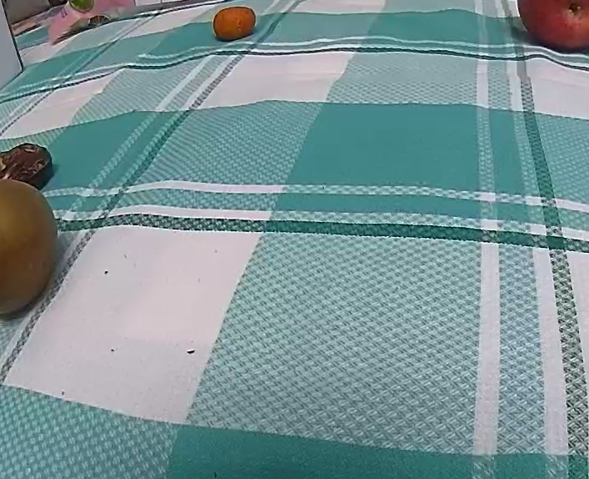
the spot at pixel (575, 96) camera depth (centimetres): 23.4
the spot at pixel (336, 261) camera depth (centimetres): 16.4
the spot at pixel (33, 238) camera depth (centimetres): 16.6
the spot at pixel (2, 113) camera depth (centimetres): 38.1
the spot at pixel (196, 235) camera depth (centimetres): 18.8
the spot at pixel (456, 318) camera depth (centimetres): 13.7
